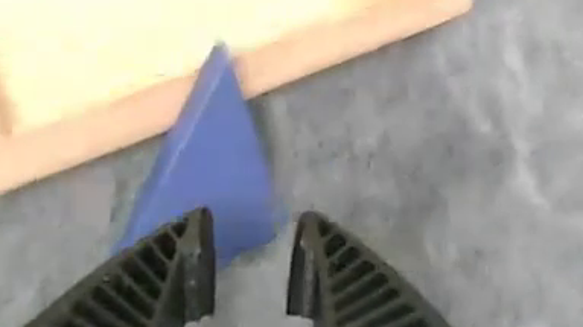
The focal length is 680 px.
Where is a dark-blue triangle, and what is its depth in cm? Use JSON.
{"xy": [212, 155], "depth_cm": 14.6}
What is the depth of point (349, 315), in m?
0.102
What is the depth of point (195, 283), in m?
0.116
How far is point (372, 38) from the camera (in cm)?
16.2
